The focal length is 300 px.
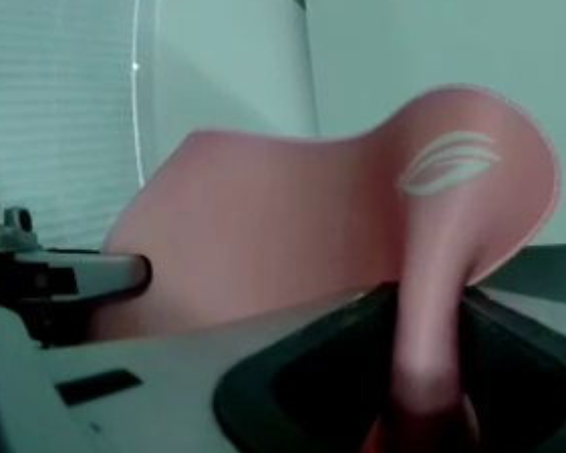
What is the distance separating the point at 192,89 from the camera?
648 mm

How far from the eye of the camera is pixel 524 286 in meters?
0.310

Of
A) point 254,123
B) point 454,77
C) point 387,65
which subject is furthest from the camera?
point 254,123

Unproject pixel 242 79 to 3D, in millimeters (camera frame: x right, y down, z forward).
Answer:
(-115, -336, 710)

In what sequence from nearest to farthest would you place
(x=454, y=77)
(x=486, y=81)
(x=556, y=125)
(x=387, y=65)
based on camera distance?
(x=556, y=125) → (x=486, y=81) → (x=454, y=77) → (x=387, y=65)

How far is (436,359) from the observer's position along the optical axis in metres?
0.090

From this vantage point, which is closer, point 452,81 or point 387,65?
point 452,81

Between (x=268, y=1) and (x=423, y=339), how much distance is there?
0.898 meters

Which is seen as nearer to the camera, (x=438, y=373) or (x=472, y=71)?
(x=438, y=373)

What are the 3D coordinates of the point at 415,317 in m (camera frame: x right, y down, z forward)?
(0.040, 0.031, 0.093)

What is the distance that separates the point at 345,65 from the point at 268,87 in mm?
205

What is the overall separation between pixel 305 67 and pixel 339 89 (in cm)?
18.6

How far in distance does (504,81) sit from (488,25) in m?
0.115

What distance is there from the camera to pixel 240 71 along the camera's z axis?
2.310 feet

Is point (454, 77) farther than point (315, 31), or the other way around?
point (315, 31)

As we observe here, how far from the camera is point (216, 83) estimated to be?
0.677 meters

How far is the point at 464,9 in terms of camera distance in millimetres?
391

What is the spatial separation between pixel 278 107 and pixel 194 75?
22.4 cm

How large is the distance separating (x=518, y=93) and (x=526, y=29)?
12.0 cm

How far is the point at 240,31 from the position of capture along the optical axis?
2.268ft

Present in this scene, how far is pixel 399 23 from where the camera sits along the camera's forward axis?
0.509 m

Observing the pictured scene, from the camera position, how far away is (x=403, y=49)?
520mm

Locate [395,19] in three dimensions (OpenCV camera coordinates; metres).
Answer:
(0.205, -0.435, 0.515)
